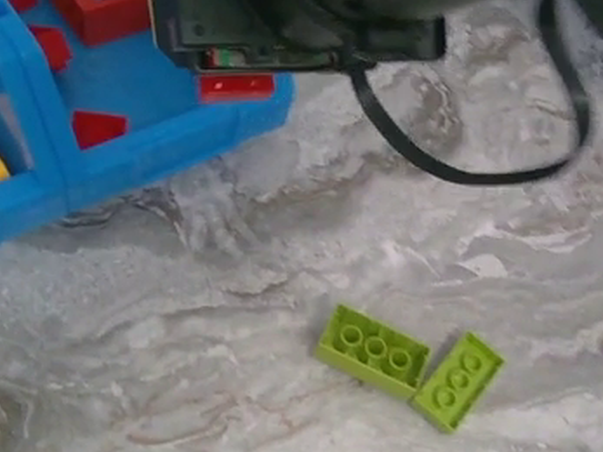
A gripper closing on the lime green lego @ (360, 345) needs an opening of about 4 centimeters.
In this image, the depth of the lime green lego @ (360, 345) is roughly 41 centimeters.
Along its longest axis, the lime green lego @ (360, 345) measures 6 centimeters.
